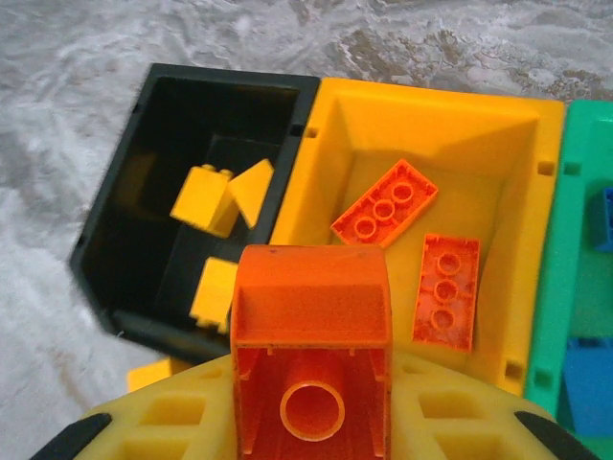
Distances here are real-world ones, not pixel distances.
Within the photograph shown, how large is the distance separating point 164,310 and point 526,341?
0.236 meters

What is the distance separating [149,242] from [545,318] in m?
0.241

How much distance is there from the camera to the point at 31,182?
35.6 centimetres

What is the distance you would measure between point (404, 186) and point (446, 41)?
0.131m

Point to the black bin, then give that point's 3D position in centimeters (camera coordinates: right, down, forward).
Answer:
(110,241), at (-12.5, 0.7, 23.5)

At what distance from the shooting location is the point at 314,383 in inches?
2.79

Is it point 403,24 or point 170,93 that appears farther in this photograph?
point 403,24

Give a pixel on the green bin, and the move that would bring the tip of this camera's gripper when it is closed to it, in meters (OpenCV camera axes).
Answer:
[575, 192], offset (0.113, -0.052, 0.065)

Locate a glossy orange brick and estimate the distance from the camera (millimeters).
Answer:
(311, 317), 72 millimeters

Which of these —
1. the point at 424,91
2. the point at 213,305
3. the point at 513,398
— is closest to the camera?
the point at 513,398

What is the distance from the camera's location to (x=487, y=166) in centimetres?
22.5

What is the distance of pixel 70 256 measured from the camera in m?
0.221

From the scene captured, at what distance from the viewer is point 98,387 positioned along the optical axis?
0.280m

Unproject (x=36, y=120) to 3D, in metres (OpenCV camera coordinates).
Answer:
(-0.276, -0.112, 0.376)

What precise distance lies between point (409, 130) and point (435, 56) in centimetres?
10.5

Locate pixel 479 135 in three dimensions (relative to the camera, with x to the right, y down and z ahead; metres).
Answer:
(0.091, -0.050, 0.198)

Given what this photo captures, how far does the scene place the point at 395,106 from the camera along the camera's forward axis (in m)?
0.197

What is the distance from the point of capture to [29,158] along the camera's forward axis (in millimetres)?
365

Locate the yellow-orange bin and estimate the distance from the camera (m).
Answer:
(326, 126), 0.199 m

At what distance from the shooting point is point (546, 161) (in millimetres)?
165

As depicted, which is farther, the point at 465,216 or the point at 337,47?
the point at 337,47
